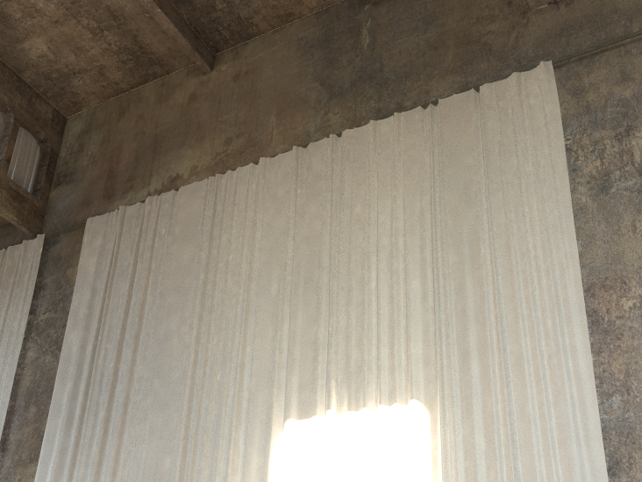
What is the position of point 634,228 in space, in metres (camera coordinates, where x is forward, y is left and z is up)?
(8.44, -3.37, 0.12)

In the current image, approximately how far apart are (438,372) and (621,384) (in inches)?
73.7

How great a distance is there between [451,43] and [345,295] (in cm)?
404

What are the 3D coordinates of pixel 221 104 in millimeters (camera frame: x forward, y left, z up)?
(13176, 1639, 2215)

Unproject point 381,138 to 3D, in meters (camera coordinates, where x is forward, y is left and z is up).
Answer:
(10.74, -0.81, 1.36)

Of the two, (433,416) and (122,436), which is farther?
(122,436)

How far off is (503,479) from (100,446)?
5.64 meters

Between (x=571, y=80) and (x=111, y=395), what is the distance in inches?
289

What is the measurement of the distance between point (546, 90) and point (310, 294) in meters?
3.80

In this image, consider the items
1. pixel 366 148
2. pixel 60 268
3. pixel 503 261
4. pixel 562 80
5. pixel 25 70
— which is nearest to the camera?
pixel 503 261

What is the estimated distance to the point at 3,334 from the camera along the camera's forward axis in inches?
499

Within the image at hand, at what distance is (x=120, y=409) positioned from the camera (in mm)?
10409

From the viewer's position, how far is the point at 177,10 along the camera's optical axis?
1323 cm

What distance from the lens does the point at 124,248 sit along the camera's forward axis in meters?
12.2

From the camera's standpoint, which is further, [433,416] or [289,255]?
[289,255]

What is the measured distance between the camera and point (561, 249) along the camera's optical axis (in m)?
8.52

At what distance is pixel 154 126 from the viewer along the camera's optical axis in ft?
45.2

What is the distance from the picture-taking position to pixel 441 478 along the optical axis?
7684 millimetres

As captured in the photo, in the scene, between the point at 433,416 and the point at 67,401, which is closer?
the point at 433,416

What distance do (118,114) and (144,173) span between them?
1.86 m

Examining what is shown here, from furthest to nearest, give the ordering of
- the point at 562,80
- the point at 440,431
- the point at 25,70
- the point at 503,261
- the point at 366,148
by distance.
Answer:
the point at 25,70 → the point at 366,148 → the point at 562,80 → the point at 503,261 → the point at 440,431

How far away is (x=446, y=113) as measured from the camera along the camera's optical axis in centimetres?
1041

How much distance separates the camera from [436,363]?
8531 mm
